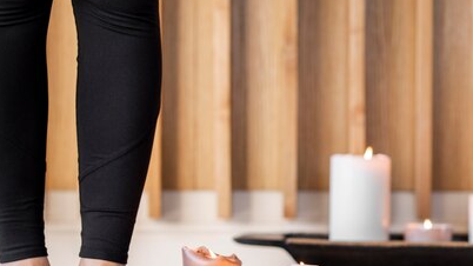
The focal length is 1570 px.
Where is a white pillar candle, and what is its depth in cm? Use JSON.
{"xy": [359, 197], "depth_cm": 230.5}
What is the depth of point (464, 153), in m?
2.589
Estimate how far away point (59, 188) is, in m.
2.593
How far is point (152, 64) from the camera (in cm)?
181.2
